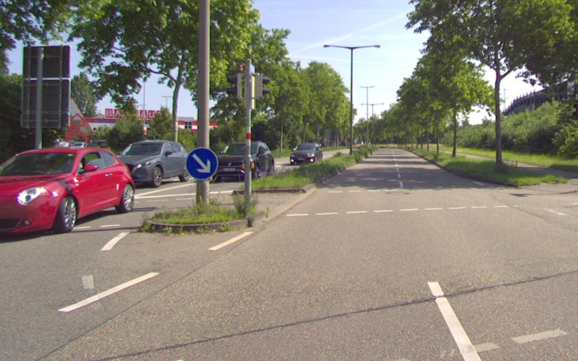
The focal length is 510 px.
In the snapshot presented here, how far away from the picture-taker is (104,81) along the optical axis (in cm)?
2828

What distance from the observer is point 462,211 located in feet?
39.5

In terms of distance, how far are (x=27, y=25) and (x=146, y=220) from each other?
13244mm

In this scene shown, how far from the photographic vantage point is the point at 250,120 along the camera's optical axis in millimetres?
45169

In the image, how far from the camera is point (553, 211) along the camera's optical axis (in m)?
12.0

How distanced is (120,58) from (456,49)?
1945 centimetres

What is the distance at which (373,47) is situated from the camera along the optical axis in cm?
4533

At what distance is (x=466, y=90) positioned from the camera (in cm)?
3923

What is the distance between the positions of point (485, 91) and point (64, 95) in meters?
31.6

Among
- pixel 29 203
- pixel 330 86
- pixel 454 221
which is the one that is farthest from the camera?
pixel 330 86

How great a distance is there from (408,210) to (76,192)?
276 inches

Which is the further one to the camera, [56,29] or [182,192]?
[56,29]

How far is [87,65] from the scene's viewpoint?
30229mm

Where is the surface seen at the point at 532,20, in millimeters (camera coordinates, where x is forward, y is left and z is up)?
(19612, -10022, 6374)

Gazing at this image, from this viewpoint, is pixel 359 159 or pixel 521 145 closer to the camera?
pixel 359 159

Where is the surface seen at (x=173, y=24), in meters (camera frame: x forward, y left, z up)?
(30.60, 6.74, 8.93)

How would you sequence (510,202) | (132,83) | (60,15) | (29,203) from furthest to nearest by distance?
(132,83) > (60,15) > (510,202) > (29,203)

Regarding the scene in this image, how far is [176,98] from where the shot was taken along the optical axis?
30663mm

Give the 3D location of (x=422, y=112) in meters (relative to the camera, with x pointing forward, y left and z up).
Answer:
(60.54, -16.22, 7.92)

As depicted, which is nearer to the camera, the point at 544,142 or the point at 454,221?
the point at 454,221

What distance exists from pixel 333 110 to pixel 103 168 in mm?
64448

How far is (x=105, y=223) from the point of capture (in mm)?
10383

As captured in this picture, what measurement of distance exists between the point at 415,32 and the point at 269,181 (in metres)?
13.0
